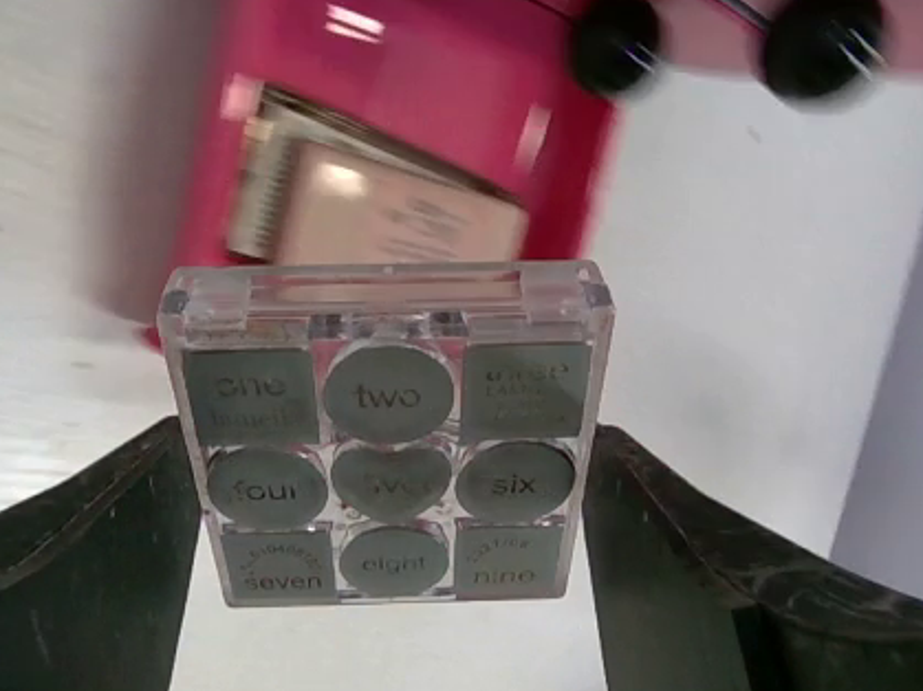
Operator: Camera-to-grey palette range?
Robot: Looks like 127 millimetres.
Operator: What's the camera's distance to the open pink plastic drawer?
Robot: The open pink plastic drawer sits about 310 millimetres away.
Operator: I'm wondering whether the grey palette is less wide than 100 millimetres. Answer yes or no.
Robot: Yes.
